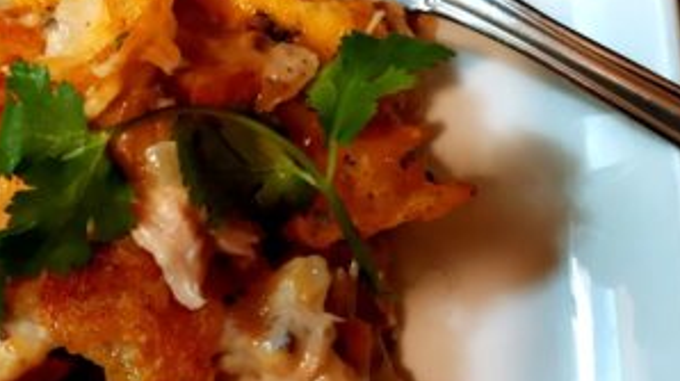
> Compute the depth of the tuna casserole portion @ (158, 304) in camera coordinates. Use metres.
0.251 metres
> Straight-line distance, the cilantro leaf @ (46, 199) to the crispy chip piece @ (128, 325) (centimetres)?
2.1 centimetres
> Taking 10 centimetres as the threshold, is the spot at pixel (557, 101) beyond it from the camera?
Yes
